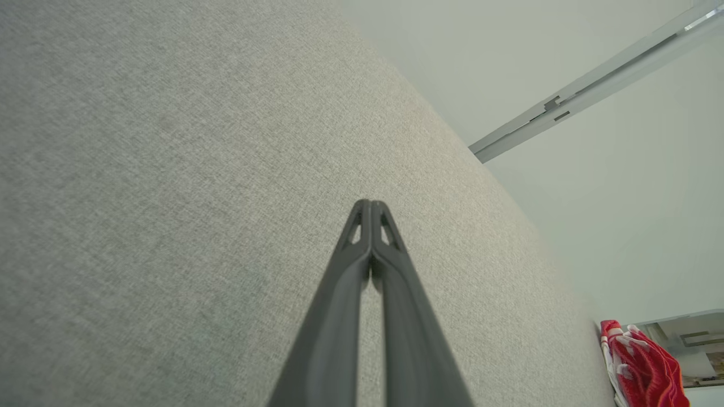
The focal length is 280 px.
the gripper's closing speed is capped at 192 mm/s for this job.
Input: How far does point (113, 31) lie from the point of view of this shot (m)?
Output: 0.138
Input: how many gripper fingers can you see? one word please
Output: two
Input: Point (230, 376): less than 0.047 metres from camera? True or false?
Output: False.
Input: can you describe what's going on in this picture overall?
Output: a grey gripper with its two fingers nearly closed points out over a plain, speckled greyish surface. a crumpled piece of fabric in red and white sits off in the bottom right corner, and there's a pale wall or panel with a metallic strip along the upper right.
Input: Depth-wise, which is further back, point (459, 180) or point (92, 161)?
Output: point (459, 180)
Input: depth from camera for the garment located at (641, 367)
Use m.
Output: 0.365
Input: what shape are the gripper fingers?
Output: they're long and narrow, tapering toward the tips.
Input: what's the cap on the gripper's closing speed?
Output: 192 mm/s
